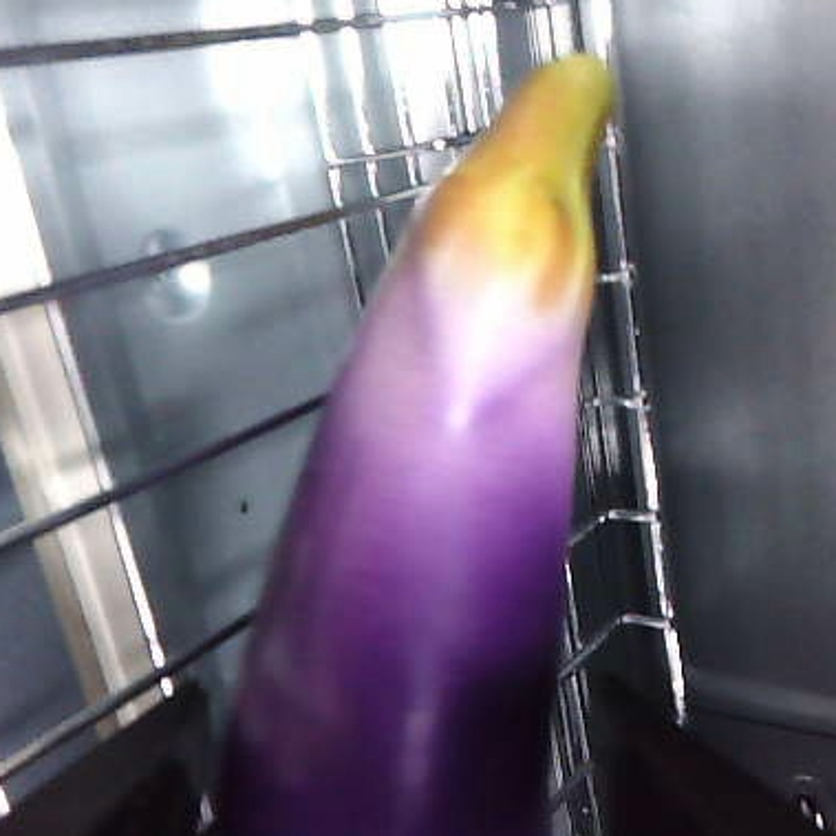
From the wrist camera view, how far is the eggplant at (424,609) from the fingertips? 29 mm
